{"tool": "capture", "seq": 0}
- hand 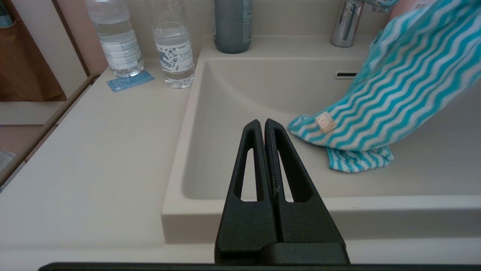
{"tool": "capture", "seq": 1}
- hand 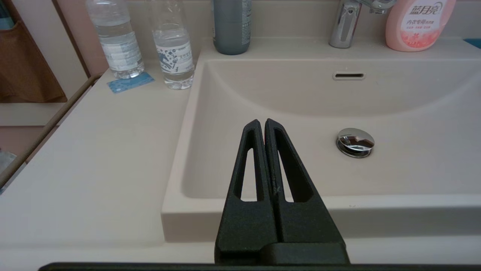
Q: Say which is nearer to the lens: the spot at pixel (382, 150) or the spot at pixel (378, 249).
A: the spot at pixel (378, 249)
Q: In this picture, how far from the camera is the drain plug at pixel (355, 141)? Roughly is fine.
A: 18 inches
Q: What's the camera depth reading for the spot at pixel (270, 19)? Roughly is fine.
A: 20 inches
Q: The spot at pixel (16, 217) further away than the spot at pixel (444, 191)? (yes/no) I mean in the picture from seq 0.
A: no
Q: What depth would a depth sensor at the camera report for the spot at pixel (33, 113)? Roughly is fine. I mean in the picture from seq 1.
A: 25 inches
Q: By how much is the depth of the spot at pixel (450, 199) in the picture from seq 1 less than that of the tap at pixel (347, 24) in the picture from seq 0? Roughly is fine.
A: 10 inches
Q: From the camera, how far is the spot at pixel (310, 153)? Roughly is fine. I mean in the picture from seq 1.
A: 17 inches
